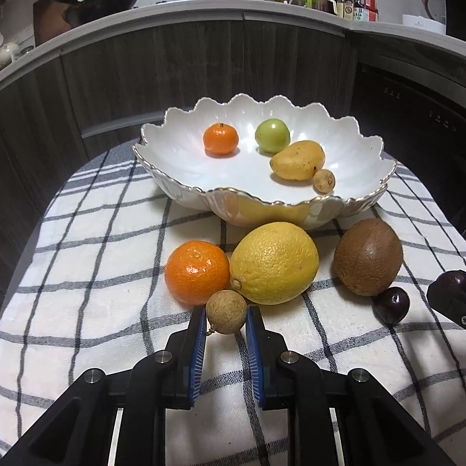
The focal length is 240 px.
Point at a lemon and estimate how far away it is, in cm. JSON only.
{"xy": [276, 260], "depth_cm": 13.5}
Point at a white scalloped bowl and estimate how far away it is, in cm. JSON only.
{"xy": [246, 199], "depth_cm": 14.6}
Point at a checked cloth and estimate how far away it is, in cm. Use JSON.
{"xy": [91, 301], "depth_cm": 16.7}
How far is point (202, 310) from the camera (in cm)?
11.4
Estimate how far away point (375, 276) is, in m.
0.141
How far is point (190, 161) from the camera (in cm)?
28.3
